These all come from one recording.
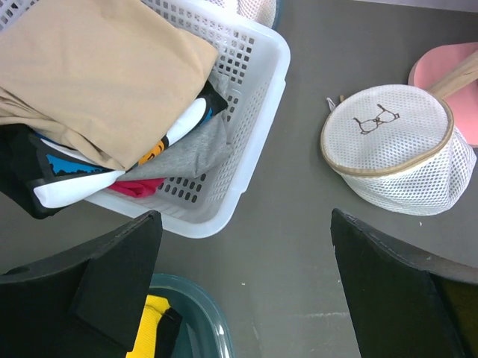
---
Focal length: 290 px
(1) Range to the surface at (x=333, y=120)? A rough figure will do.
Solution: 429 mm.
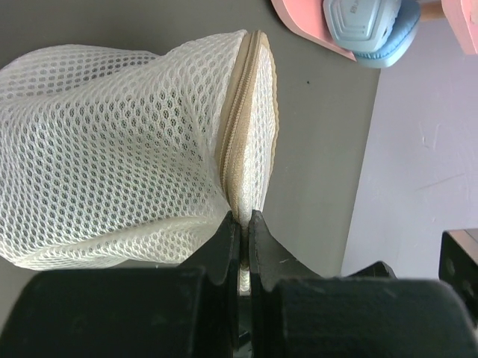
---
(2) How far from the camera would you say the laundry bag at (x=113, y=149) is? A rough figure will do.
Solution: About 152 mm from the camera.
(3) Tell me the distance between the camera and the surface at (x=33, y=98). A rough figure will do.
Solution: The depth is 168 mm.
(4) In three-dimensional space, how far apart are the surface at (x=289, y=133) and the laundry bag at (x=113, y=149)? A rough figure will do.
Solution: I'd say 322 mm.
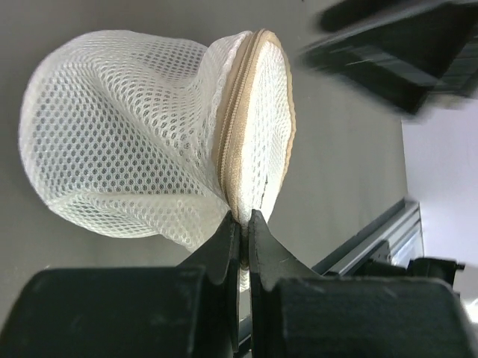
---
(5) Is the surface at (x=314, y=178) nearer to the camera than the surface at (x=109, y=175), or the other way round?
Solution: The surface at (x=109, y=175) is nearer the lens.
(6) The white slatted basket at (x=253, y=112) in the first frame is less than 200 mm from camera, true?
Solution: No.
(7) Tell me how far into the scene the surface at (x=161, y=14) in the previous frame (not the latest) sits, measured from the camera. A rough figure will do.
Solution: The surface at (x=161, y=14) in the previous frame (not the latest) sits about 251 mm away.
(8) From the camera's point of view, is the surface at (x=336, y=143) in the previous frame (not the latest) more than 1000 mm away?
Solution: No.
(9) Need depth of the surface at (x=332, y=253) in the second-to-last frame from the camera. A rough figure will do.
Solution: Estimated at 667 mm.
